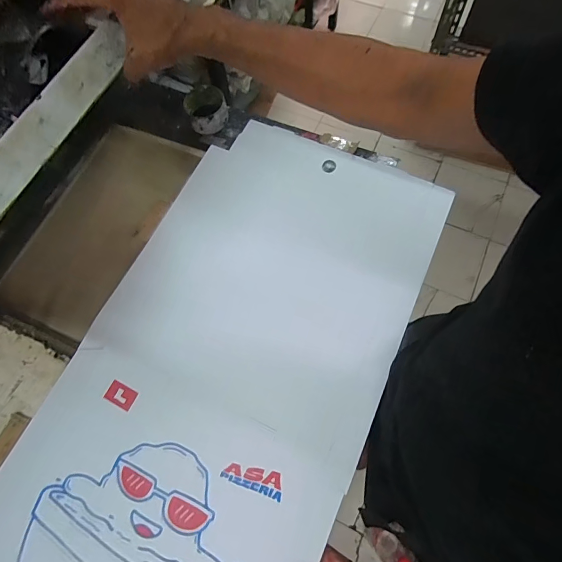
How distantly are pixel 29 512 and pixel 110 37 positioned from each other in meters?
0.616

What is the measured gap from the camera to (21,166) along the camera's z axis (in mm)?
337

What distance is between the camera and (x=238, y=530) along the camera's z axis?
0.481m

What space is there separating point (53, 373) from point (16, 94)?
0.697 meters

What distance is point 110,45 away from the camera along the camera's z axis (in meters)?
0.377

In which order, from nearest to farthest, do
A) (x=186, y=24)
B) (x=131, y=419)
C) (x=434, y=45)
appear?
(x=186, y=24), (x=131, y=419), (x=434, y=45)

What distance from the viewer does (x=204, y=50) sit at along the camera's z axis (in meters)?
0.372

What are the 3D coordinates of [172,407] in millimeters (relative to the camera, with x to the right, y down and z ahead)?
(-164, 191, 542)

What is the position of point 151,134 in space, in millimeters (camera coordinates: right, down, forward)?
(-274, -309, 760)

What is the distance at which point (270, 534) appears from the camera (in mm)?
475

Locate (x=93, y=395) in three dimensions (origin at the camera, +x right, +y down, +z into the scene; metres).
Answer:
(-0.287, 0.176, 0.551)

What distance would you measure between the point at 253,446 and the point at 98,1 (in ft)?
1.806

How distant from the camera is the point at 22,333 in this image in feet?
1.967

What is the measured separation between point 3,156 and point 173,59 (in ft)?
0.626

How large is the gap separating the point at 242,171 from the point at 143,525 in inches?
23.08

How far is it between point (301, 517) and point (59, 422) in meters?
0.381

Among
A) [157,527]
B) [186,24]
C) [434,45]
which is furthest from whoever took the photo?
[434,45]

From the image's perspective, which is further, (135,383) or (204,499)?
(135,383)

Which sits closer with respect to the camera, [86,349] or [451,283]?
[86,349]

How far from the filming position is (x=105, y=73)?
377 mm

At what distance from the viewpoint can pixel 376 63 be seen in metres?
0.351

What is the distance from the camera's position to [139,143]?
0.739 metres

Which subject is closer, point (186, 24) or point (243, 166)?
point (186, 24)
